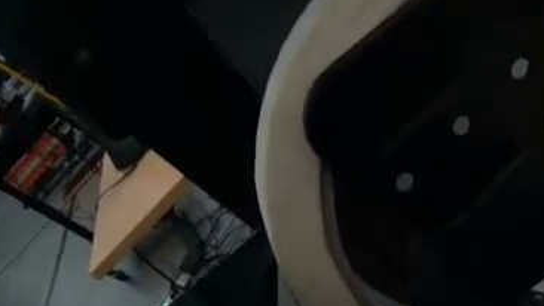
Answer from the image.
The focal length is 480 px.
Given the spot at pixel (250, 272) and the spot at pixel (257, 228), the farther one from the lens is the spot at pixel (257, 228).
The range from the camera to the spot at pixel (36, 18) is 0.143 m.
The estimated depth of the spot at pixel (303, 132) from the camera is 0.087 m.
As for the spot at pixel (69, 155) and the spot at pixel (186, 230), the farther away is the spot at pixel (69, 155).
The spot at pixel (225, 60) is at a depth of 0.151 m.
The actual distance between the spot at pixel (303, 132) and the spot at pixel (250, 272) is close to 0.026 m.
